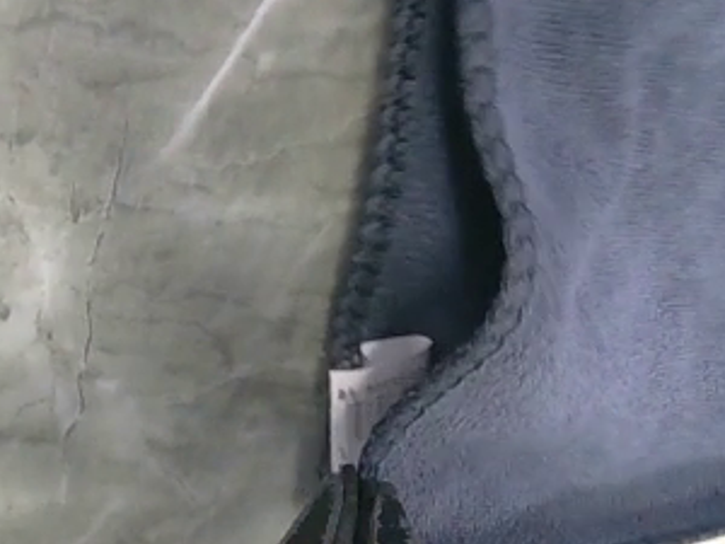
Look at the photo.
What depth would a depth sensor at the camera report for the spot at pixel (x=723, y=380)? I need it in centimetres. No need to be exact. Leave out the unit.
19
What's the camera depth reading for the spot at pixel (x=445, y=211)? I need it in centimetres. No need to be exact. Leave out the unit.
15
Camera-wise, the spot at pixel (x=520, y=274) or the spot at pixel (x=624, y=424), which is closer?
spot at pixel (x=520, y=274)
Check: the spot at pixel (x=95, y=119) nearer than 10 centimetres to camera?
No.
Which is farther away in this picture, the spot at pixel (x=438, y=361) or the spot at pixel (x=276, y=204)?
spot at pixel (x=438, y=361)
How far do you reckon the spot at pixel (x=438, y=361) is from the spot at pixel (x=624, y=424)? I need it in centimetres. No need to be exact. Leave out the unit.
5
